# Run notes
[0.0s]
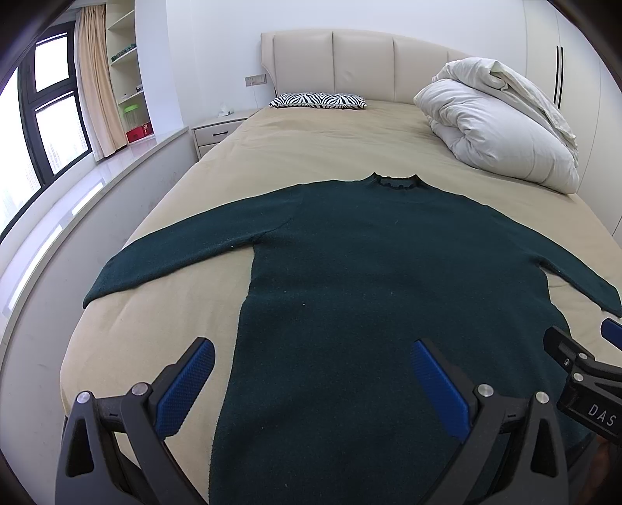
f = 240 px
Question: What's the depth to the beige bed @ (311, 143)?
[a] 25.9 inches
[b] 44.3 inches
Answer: a

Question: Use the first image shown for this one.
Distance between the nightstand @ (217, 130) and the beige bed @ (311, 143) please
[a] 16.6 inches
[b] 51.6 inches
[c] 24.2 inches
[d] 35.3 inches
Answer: b

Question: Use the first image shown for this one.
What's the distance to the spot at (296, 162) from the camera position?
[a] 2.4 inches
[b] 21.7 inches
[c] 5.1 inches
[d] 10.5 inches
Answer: b

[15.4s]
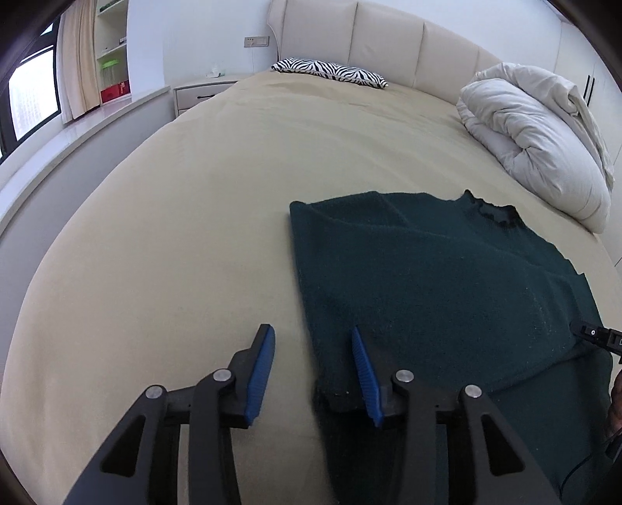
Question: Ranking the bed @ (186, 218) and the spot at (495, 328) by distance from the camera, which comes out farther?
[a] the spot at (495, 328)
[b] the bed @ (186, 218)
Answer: b

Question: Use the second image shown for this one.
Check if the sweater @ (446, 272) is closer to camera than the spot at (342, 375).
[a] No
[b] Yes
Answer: a

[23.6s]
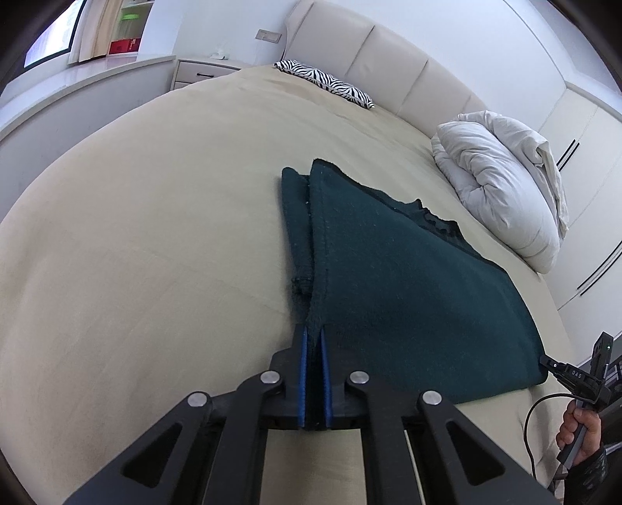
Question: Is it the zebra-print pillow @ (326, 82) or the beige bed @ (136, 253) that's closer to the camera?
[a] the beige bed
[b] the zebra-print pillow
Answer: a

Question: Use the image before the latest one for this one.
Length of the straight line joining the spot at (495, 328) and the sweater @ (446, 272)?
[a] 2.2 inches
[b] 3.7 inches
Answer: a

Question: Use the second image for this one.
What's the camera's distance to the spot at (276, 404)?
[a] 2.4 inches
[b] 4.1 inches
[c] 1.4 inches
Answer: b

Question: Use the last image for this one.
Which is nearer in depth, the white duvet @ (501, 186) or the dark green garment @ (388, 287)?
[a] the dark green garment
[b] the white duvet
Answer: a

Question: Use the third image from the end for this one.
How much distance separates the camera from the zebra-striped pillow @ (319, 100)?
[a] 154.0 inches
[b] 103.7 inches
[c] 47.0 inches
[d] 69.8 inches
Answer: c

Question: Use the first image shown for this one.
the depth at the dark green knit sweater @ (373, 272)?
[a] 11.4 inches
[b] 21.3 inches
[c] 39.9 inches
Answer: a

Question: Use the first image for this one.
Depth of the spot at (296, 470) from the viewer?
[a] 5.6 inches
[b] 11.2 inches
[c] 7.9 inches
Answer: a

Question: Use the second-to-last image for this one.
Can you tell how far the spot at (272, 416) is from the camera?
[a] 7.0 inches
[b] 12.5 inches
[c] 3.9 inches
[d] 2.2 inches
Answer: c

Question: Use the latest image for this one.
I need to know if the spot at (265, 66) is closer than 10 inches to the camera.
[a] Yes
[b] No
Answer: b

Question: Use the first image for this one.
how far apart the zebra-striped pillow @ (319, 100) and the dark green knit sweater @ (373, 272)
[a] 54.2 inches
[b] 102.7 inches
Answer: a

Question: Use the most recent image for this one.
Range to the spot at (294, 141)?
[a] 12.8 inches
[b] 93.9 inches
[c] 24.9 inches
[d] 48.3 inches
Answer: a

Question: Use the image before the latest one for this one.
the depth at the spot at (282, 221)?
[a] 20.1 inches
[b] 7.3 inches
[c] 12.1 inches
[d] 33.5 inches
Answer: b

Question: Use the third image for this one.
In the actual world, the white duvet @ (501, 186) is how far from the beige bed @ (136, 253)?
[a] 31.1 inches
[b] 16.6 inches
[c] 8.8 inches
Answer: a

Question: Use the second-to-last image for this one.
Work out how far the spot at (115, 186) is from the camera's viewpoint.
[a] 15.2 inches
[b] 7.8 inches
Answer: b

